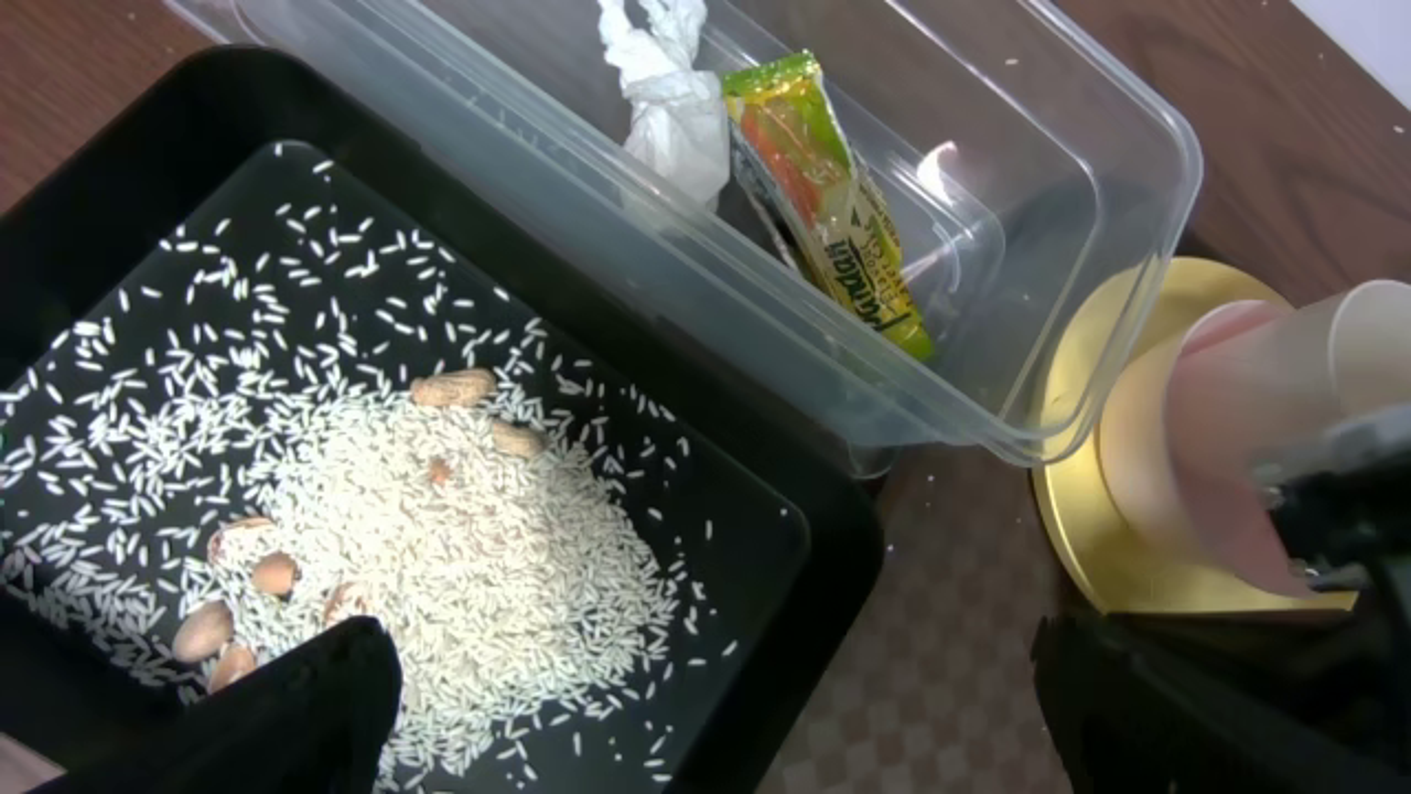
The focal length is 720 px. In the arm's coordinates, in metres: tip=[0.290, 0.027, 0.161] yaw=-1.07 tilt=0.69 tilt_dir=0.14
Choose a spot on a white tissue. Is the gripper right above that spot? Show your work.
White tissue: pixel (677, 140)
Going straight down, the gripper lands at: (571, 575)
Gap right in the image ~ 0.026 m
Gap up in the image ~ 0.151 m
Image right, in the arm's axes = (cos(yaw), sin(yaw)) = (cos(-1.07), sin(-1.07)) = (0.480, -0.877)
Image up, in the arm's axes = (-sin(yaw), cos(yaw)) = (0.877, 0.480)
Move = gap right * image right + gap up * image up = 0.026 * (0.480, -0.877) + 0.151 * (0.877, 0.480) = (0.145, 0.050) m
Goal = tip + move = (0.290, 0.027) + (0.145, 0.050) = (0.435, 0.077) m
Distance to move = sqrt(0.145**2 + 0.050**2) = 0.153 m
Lined up (within 0.02 m)? 0.153 >= 0.02, so no
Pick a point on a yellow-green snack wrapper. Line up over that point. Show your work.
Yellow-green snack wrapper: pixel (801, 168)
Going straight down, the gripper lands at: (571, 575)
Gap right in the image ~ 0.077 m
Gap up in the image ~ 0.154 m
Image right, in the arm's axes = (cos(yaw), sin(yaw)) = (cos(-1.07), sin(-1.07)) = (0.480, -0.877)
Image up, in the arm's axes = (-sin(yaw), cos(yaw)) = (0.877, 0.480)
Move = gap right * image right + gap up * image up = 0.077 * (0.480, -0.877) + 0.154 * (0.877, 0.480) = (0.172, 0.006) m
Goal = tip + move = (0.290, 0.027) + (0.172, 0.006) = (0.462, 0.033) m
Distance to move = sqrt(0.172**2 + 0.006**2) = 0.172 m
Lined up before moving (within 0.02 m)? 0.172 >= 0.02, so no
